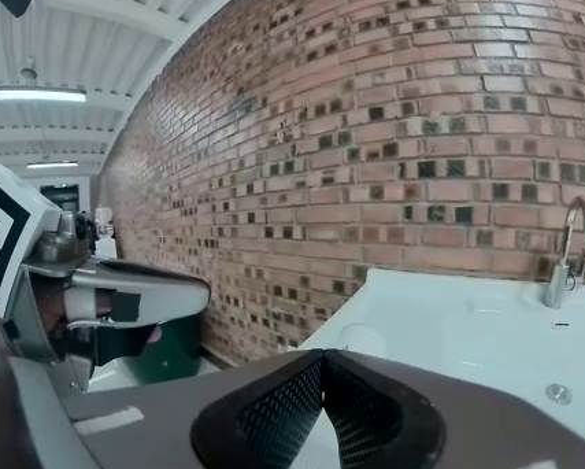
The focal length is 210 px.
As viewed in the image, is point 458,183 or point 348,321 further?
point 458,183

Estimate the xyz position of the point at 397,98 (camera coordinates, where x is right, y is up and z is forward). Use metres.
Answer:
(0.292, 0.404, 0.494)

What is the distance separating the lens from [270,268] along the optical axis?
847mm

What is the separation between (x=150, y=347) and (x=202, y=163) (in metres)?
1.054

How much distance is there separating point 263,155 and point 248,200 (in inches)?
7.89

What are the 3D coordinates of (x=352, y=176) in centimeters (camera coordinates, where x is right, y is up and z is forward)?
(18.1, 18.1, 60.2)

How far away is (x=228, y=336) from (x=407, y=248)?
108.6 centimetres

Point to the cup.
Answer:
[359,340]

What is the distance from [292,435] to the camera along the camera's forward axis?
0.066 metres

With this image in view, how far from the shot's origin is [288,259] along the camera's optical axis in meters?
0.785

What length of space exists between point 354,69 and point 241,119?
0.534 meters

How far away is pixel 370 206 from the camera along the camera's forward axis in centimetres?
57.6

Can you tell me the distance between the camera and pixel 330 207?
0.657 metres

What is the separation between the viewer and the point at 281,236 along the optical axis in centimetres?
79.5

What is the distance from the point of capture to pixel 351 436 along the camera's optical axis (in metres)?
0.064

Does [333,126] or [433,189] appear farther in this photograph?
[333,126]

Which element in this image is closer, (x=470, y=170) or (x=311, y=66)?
(x=470, y=170)

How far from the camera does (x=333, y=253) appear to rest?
666mm
